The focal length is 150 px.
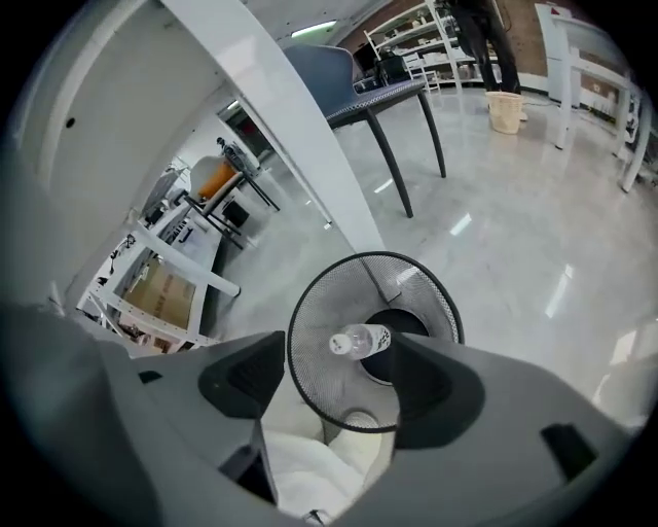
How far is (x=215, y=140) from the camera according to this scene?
10.818 ft

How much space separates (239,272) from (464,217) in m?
1.32

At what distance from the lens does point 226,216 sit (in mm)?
1560

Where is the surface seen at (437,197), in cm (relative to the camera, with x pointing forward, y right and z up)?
(53.2, 40.8, 23.9)

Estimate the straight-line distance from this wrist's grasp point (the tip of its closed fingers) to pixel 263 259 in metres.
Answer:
0.95

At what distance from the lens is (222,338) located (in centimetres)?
74.6

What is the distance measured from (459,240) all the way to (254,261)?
1.11 meters

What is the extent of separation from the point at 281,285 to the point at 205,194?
3.742 ft

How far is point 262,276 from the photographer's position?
0.85m

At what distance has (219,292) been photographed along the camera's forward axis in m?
1.01

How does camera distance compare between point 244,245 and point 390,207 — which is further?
point 244,245

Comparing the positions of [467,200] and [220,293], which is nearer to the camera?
[467,200]

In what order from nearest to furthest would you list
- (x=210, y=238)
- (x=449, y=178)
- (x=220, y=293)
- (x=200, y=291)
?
(x=449, y=178), (x=200, y=291), (x=220, y=293), (x=210, y=238)

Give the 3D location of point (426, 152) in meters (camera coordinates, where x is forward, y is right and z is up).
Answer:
(0.700, 0.510, 0.585)

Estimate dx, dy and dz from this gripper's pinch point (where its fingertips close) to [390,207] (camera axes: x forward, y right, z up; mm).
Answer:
(527, 244, 268)

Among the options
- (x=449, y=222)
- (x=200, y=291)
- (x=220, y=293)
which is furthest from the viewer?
(x=220, y=293)

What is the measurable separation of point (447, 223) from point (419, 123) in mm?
1143

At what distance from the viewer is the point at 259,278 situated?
0.86 meters

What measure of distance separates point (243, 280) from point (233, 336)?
365mm

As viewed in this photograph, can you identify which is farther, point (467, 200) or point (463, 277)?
point (467, 200)

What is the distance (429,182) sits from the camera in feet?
1.92

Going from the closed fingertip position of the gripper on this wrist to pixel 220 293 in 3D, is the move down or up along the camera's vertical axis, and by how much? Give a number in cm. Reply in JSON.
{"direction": "down", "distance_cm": 22.6}

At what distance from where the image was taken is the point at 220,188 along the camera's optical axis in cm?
99.9

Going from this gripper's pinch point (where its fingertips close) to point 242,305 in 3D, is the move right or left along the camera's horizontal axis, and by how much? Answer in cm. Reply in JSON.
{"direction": "left", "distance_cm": 54.2}

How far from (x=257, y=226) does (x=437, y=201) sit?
1.31 metres

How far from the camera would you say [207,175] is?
104.0 cm

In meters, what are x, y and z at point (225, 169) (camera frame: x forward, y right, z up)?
(1.057, -0.937, 0.749)
